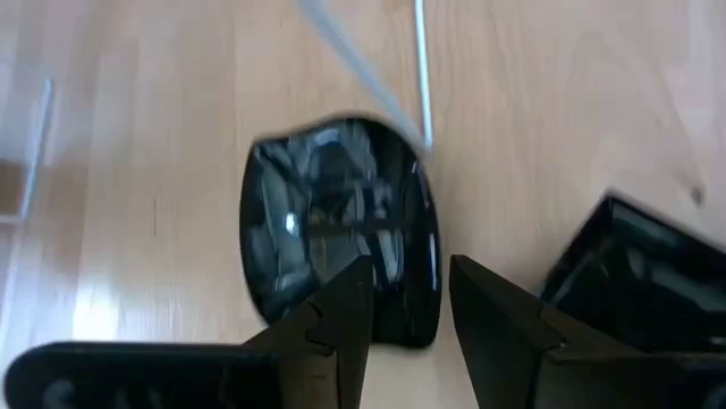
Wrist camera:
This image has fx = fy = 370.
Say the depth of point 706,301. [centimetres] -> About 10.4 centimeters.
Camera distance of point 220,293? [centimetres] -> About 19.1 centimeters.
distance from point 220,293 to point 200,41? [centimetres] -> About 16.6 centimeters.
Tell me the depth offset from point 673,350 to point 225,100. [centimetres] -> About 11.4 centimeters.
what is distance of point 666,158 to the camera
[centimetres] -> About 12.2 centimeters.
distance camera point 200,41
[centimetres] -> About 24.1 centimeters.
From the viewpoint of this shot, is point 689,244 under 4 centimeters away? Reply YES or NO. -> NO.
